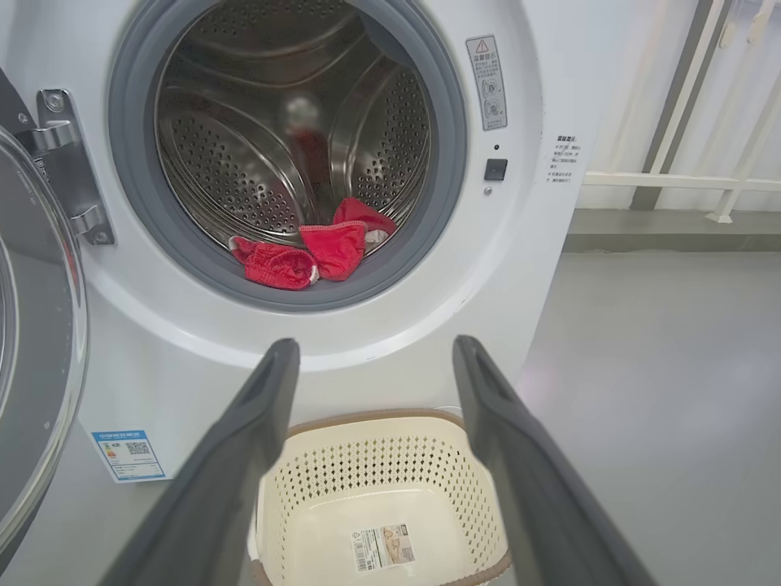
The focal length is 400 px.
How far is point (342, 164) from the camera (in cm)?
71.3
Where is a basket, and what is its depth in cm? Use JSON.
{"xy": [377, 507], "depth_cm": 56.0}
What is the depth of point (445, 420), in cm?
54.1
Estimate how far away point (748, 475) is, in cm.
62.1
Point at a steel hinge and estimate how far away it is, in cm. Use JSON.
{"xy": [54, 145], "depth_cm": 31.1}
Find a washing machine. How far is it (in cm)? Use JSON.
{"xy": [98, 135], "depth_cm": 33.8}
